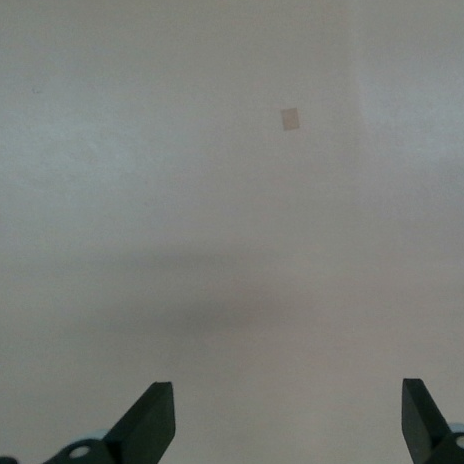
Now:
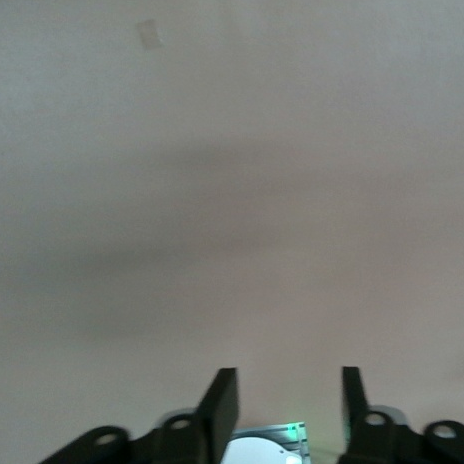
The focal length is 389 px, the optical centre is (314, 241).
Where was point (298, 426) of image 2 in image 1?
out of view
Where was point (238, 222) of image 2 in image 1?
[337, 281]
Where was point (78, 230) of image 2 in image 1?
[191, 276]
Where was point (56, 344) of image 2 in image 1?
[140, 388]
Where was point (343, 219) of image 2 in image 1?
[433, 287]
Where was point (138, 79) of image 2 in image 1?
[273, 152]
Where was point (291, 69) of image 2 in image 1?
[401, 153]
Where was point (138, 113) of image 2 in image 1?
[267, 179]
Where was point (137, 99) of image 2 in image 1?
[269, 167]
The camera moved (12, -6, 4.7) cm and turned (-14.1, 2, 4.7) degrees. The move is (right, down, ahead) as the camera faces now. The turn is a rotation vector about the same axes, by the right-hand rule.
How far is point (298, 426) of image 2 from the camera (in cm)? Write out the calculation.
Match in image 1: out of view, so can't triangulate
Estimated depth ≈ 69.4 cm
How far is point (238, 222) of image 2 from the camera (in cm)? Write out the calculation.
Match in image 1: (337, 281)
Lens distortion: small
With the camera's turn undone = (337, 281) rotated by (14.1, -2, -4.7) degrees = (323, 183)
Shift in x = 323 − 238 = 85 px
Pixels from centre = 323 − 314 = 9 px
Depth = (focal length × move right − pixels from centre × move ahead) / shift = (389 × 12 − 9 × 4.7) / 85 = (4668 − 42.3) / 85 = 4625.7 / 85 = 54.4 cm
